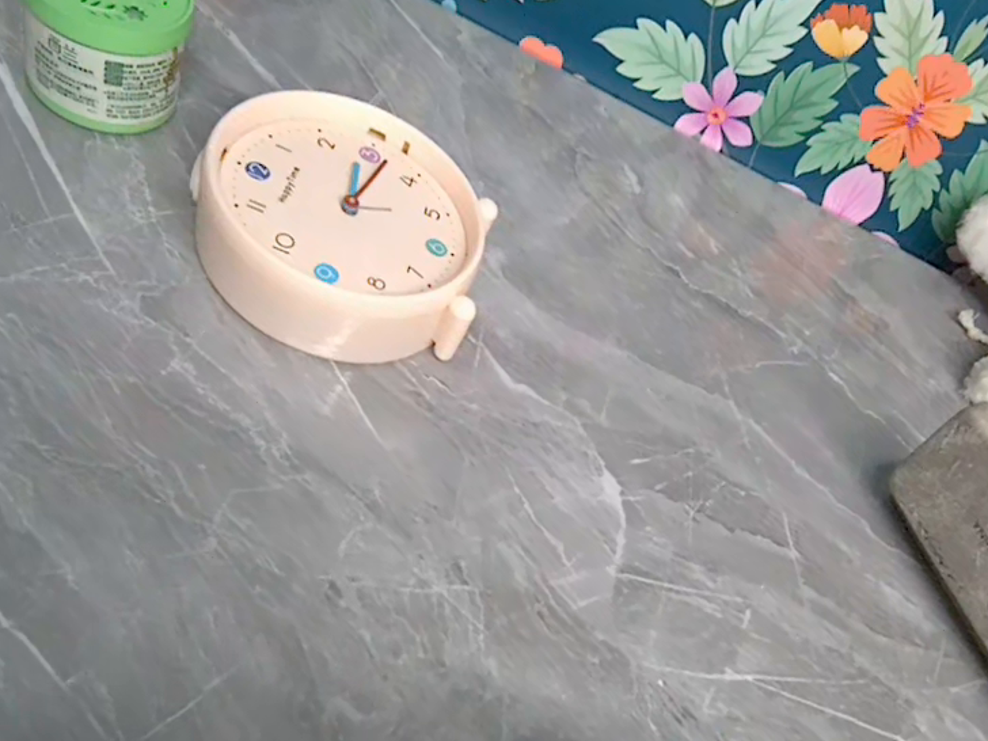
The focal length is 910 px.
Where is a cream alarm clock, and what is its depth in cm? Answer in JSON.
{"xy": [341, 221], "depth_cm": 40.1}
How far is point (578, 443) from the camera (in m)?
0.43
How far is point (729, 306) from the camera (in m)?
0.54
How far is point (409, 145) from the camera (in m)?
0.44
